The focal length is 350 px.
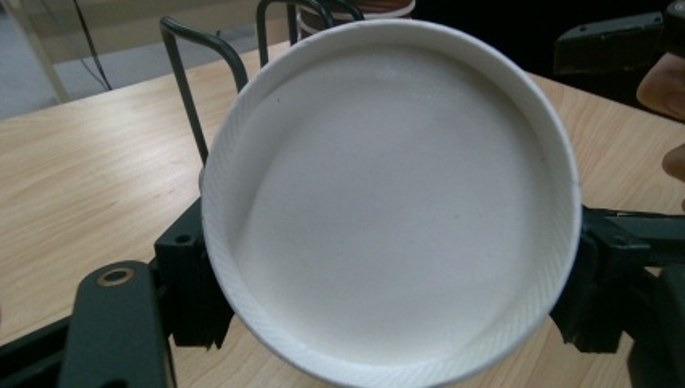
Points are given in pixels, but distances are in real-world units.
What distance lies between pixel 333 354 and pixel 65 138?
356 millimetres

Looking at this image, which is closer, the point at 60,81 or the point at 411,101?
the point at 411,101

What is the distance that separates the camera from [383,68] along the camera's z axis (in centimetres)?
8.0

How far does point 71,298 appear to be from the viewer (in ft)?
0.66

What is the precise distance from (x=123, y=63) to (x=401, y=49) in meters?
2.21

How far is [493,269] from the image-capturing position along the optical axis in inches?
3.05

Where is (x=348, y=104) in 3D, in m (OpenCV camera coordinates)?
(0.002, -0.021, 0.082)

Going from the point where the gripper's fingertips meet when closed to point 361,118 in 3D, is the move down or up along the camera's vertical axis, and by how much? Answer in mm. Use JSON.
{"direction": "up", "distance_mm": 24}

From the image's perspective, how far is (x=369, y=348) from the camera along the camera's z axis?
0.08m

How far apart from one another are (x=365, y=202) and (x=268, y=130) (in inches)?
1.10

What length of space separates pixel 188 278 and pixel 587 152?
382 mm

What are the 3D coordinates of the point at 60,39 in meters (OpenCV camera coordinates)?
(-0.908, -0.498, 1.124)

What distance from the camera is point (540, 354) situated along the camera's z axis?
0.19 metres

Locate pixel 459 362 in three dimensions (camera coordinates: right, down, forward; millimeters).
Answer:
(24, 35, 71)

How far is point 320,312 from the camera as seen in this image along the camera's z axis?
80 millimetres

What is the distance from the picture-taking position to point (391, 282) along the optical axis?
0.264ft

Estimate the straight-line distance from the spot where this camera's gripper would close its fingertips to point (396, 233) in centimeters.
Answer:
3.1

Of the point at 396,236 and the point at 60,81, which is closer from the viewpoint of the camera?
the point at 396,236

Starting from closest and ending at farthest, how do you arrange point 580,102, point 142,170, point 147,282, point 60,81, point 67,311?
1. point 147,282
2. point 67,311
3. point 142,170
4. point 580,102
5. point 60,81

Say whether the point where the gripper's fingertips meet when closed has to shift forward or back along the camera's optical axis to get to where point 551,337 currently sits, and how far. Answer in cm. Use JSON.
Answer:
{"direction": "forward", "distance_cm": 8.3}

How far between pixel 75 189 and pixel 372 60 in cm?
28.4

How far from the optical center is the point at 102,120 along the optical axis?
0.34 m

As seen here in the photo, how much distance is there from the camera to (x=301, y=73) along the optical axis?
3.11 inches

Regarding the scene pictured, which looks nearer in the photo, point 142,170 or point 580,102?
point 142,170

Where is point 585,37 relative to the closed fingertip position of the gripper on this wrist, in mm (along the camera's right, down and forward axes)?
(111, -84, 60)

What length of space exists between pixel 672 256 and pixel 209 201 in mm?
103

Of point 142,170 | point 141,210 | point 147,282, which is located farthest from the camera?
point 142,170
